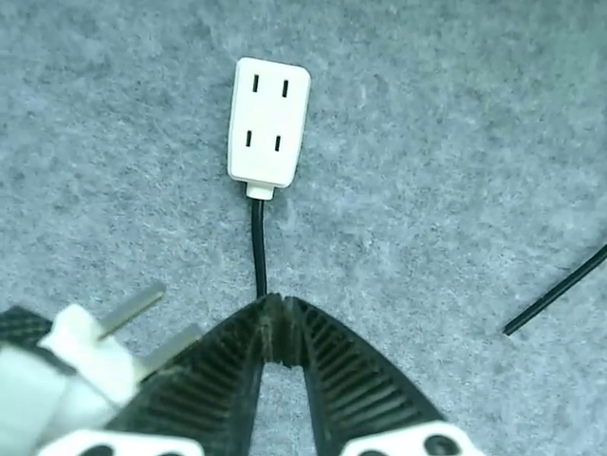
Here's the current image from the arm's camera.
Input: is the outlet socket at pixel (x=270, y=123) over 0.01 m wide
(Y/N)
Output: Y
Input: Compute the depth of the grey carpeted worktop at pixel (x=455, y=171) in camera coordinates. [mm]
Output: 198 mm
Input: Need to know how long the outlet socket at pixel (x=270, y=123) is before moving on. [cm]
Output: 5.8 cm
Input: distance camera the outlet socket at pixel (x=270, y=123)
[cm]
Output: 17.7 cm
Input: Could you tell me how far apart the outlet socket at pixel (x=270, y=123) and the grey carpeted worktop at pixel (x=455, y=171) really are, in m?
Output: 0.088 m
